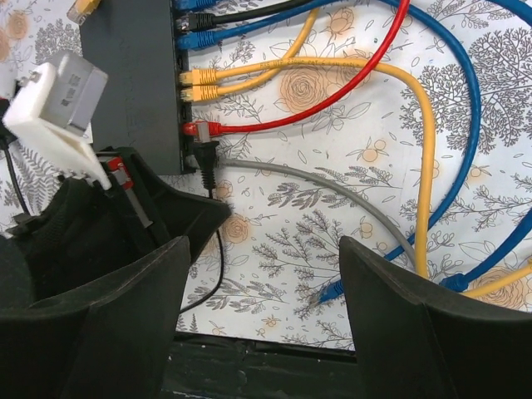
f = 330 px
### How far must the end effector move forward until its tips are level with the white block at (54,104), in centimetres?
Around 6.5cm.

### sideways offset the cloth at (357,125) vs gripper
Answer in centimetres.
7.4cm to the right.

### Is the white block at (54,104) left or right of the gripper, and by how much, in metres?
0.108m to the left.

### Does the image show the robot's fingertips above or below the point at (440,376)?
Above.

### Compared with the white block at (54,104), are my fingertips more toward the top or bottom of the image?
Bottom.

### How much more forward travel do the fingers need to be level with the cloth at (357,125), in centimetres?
Around 13.5cm.

